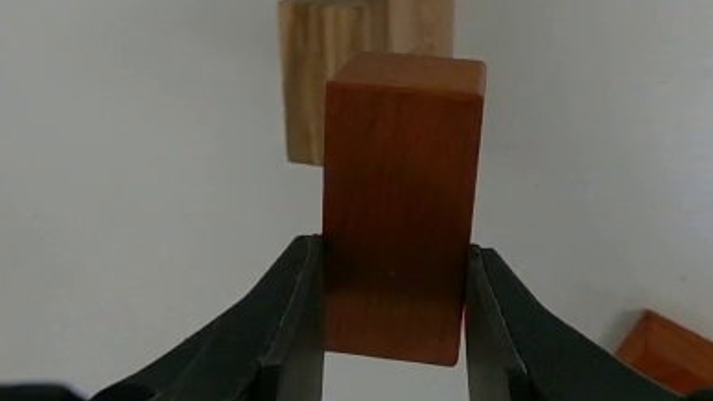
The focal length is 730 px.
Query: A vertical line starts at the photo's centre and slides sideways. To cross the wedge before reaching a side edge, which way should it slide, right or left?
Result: right
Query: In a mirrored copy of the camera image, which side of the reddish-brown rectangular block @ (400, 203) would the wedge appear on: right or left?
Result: left
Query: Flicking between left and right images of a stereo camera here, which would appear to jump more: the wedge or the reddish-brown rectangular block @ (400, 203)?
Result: the reddish-brown rectangular block
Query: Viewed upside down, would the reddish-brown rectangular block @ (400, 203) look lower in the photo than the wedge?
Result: yes
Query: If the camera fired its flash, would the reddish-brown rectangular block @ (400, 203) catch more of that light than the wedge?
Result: yes
